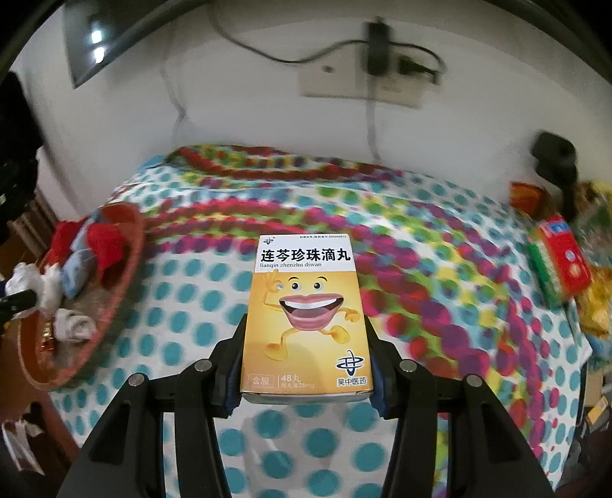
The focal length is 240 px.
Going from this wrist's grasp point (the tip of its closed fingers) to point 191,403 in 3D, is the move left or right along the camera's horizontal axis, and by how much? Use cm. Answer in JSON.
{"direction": "left", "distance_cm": 3.6}

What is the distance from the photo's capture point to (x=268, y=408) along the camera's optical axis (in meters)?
0.151

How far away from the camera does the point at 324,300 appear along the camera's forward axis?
10.3 centimetres

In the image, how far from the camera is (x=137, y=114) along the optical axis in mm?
365

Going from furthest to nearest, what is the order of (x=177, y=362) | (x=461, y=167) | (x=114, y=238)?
1. (x=461, y=167)
2. (x=114, y=238)
3. (x=177, y=362)

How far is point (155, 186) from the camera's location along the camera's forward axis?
0.346 m

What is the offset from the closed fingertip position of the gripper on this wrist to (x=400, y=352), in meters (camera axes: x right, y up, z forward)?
(0.076, -0.038, 0.041)

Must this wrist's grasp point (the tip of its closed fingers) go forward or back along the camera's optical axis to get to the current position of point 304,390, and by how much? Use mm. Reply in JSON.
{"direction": "back", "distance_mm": 51}

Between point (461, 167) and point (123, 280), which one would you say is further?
point (461, 167)

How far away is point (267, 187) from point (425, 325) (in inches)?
10.59

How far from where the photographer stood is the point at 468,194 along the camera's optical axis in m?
0.295

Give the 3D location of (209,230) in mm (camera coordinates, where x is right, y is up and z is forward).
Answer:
(-122, 39, 281)

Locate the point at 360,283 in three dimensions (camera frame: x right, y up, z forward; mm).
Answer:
(52, -22, 216)

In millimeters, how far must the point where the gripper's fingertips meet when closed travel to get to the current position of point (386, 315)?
95

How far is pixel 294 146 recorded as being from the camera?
359 mm

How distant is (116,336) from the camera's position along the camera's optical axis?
18.4cm

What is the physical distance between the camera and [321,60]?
9.10 inches

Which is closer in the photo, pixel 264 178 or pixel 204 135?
pixel 264 178

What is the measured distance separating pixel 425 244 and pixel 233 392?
0.242m

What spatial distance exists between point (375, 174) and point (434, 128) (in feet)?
0.391

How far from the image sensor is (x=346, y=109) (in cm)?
28.6

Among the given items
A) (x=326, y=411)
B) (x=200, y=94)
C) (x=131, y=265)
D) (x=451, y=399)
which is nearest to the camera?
(x=451, y=399)

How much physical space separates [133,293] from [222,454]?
188mm

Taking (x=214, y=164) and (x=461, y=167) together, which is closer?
(x=461, y=167)

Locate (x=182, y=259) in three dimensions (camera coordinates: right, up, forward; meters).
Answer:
(-0.146, 0.001, 0.253)

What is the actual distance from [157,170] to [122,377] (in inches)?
14.65

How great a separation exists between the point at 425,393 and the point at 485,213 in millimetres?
327
